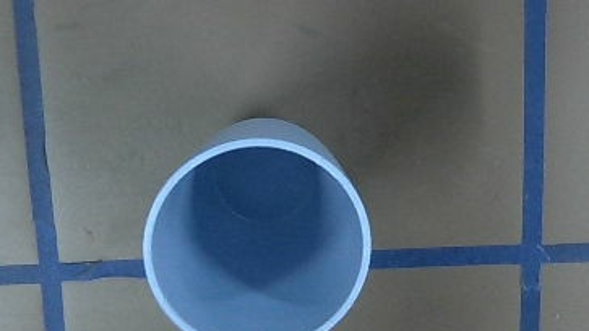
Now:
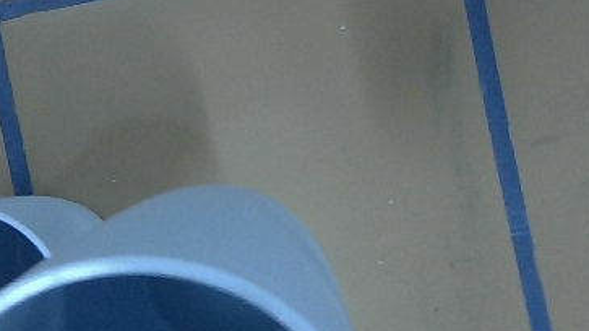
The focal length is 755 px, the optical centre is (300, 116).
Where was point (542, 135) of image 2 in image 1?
[68, 20]
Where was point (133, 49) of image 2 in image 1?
out of view
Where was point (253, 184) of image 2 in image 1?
out of view
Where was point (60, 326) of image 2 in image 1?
out of view
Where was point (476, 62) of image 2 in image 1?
out of view
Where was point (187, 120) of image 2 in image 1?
out of view
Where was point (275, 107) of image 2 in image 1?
out of view
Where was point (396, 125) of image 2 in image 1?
out of view
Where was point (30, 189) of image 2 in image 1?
out of view
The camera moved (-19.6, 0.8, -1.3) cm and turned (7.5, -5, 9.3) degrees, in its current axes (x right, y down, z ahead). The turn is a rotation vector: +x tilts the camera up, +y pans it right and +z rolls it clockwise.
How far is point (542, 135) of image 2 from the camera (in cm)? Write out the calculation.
Same point in image 1: (68, 20)
Lens distortion: small
Corrected for the turn = (68, 20) rotated by (-7.5, 5, -9.3) degrees = (135, 152)
Parallax in x = 135 − 542 = -407 px
Pixels from centre = 135 − 300 = -165 px
Depth = (focal length × move right − pixels from centre × move ahead) ÷ parallax = (755 × (-19.6) − (-165) × (-1.3)) ÷ (-407) = (-14798 − 214.5) ÷ (-407) = -15012.5 ÷ (-407) = 36.9 cm
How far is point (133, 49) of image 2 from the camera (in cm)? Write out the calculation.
Same point in image 1: out of view, so can't triangulate
Estimated depth ≈ 37.8 cm
